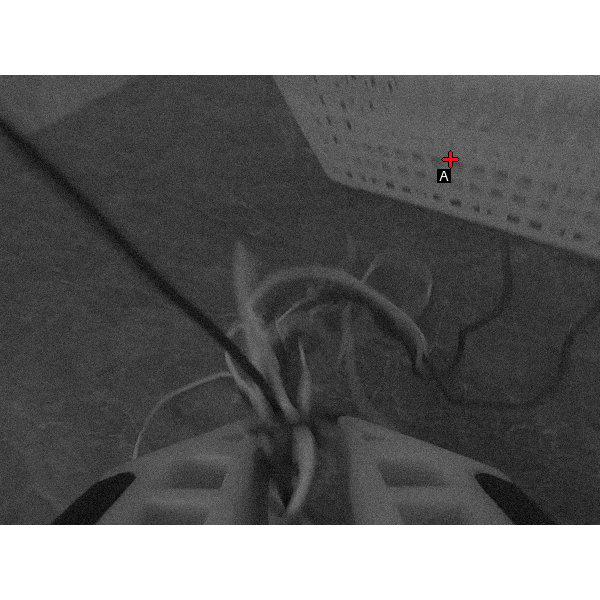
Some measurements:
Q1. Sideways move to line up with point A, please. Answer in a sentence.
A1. Taken left-right from the claw, point A is located 72 millimetres to the right.

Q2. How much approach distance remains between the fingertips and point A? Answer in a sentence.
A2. Projected onto the approach axis, the distance from the fingertips to point A comes to 123 millimetres.

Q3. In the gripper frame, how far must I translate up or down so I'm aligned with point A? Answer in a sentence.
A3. To line the gripper up with point A in its own frame, it must move 55 millimetres up.

